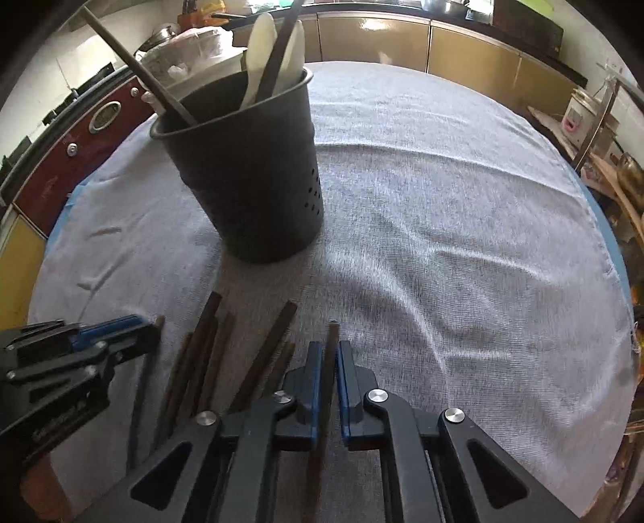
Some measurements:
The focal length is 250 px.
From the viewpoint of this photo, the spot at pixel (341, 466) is 0.102 m away.
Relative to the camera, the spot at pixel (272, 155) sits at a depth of 0.092 m.
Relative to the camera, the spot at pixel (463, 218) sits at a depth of 0.162 m.
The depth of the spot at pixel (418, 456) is 0.050 m.
